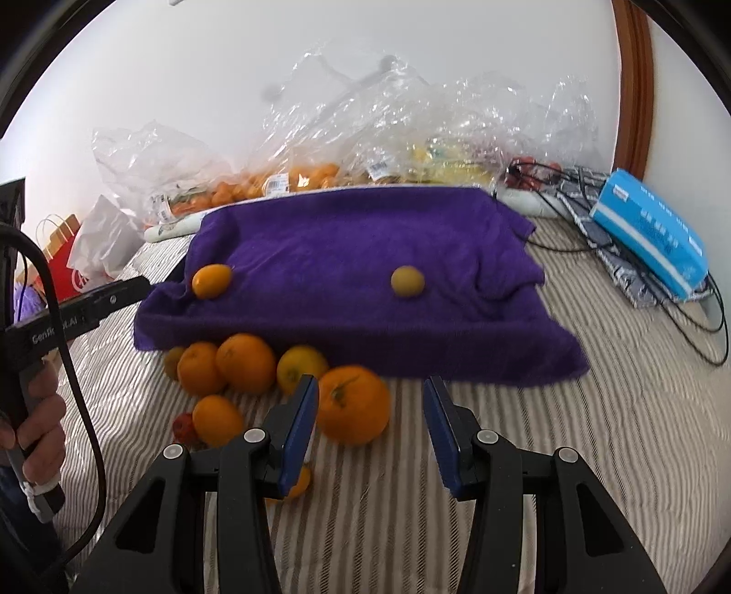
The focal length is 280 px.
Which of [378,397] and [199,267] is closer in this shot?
[378,397]

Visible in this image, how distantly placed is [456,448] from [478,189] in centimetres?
28.3

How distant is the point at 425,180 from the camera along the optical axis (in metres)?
0.305

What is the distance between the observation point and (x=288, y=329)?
16.8 cm

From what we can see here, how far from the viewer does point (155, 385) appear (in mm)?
192

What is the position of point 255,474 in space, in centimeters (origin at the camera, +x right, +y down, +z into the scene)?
(-3.1, 4.4, 6.3)

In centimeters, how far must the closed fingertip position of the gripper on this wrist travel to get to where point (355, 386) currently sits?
1.2

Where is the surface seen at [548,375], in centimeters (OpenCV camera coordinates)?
(11.4, 4.1, 15.3)

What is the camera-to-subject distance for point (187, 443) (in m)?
0.143

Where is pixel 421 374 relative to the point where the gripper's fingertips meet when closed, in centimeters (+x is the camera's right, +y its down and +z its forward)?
(3.0, 0.2, 4.3)

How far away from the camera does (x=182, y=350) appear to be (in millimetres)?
187

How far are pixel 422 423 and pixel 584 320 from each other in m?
0.160

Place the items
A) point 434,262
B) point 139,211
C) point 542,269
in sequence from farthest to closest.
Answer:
point 139,211, point 434,262, point 542,269

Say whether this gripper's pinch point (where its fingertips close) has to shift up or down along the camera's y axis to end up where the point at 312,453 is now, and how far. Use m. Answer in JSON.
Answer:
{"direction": "down", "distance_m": 0.046}

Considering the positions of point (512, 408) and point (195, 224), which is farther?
point (195, 224)

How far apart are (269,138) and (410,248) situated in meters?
0.316

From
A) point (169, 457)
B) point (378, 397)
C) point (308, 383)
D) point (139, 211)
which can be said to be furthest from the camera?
point (139, 211)

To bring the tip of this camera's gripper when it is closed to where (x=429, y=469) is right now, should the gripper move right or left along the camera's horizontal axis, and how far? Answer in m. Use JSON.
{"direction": "right", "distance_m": 0.030}

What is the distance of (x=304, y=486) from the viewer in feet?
0.407

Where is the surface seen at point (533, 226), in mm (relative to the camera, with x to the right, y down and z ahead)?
(168, -88, 249)

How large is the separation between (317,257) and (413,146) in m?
0.200

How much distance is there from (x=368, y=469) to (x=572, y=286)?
0.754ft

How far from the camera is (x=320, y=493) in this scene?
131 millimetres

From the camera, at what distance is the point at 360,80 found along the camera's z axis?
0.322m

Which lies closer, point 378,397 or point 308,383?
point 308,383

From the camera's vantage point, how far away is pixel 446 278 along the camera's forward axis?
22.6cm

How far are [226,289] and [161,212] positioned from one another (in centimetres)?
26.6
